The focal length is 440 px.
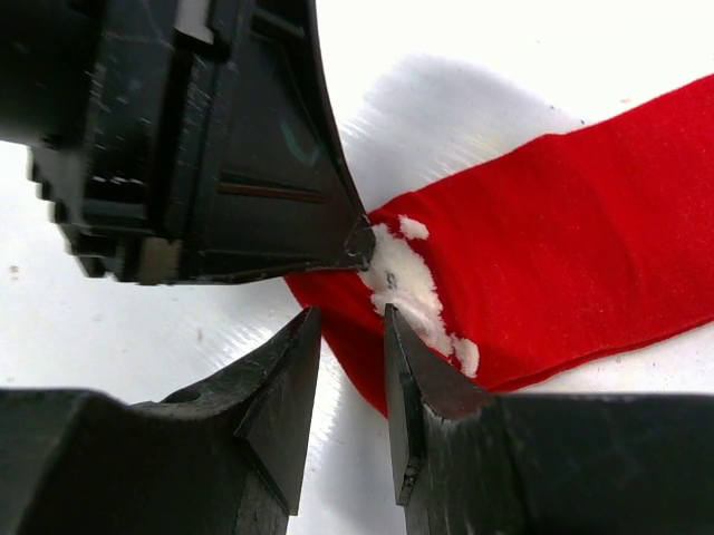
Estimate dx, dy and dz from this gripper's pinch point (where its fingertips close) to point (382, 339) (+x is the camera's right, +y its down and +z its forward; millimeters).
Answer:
(11, 9, 12)

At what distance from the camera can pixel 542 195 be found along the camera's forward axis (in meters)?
0.160

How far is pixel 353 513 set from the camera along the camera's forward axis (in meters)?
0.155

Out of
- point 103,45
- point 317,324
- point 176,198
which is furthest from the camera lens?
point 317,324

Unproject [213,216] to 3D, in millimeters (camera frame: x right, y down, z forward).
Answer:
(-37, -12, 107)

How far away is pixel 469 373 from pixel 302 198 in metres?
0.080

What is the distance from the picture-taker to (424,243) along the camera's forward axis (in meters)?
0.161

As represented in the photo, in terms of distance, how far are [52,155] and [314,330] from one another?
0.078 m

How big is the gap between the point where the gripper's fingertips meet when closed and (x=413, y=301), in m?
0.025

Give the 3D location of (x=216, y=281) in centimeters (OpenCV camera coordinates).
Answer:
(-3.7, 0.4, 11.0)

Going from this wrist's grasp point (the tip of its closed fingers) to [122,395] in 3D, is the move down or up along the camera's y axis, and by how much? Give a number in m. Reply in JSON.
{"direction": "down", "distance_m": 0.036}

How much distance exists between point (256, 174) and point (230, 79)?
30mm

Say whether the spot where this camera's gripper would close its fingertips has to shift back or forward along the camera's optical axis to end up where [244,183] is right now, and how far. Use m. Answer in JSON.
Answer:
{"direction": "back", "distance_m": 0.038}

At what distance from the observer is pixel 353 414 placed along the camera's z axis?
16.3 cm

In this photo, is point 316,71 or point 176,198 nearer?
point 176,198

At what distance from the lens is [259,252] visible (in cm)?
12.5

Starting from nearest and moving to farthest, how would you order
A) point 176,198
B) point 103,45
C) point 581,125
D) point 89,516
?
1. point 89,516
2. point 103,45
3. point 176,198
4. point 581,125

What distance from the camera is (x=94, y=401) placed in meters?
0.034

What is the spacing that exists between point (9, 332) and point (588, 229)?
0.251 meters

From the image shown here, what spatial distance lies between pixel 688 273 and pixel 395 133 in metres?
0.119

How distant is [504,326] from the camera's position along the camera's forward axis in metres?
0.150

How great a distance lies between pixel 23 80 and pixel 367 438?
0.462 feet

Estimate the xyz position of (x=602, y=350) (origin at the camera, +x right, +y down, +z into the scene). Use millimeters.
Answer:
(80, 29, 147)

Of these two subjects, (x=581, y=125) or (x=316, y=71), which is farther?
(x=581, y=125)

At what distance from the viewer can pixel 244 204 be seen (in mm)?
114

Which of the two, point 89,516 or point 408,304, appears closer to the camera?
point 89,516

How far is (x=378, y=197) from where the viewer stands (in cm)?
17.9
